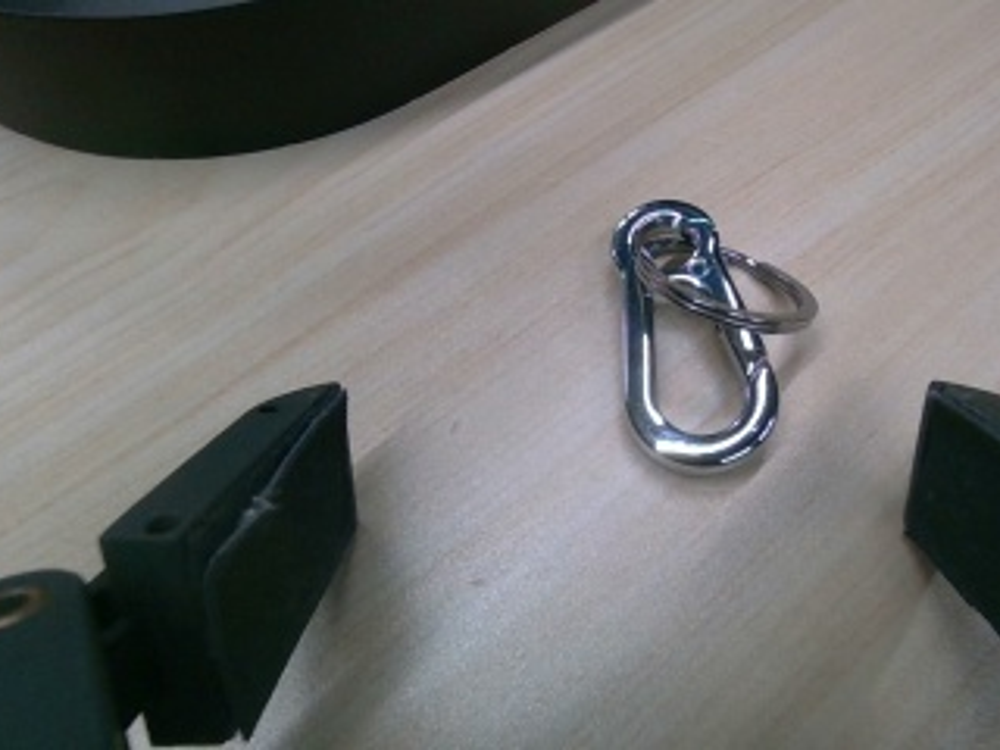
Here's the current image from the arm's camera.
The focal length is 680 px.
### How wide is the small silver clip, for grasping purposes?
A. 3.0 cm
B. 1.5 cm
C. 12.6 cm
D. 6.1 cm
A

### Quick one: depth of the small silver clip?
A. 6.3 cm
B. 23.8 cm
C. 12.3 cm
C

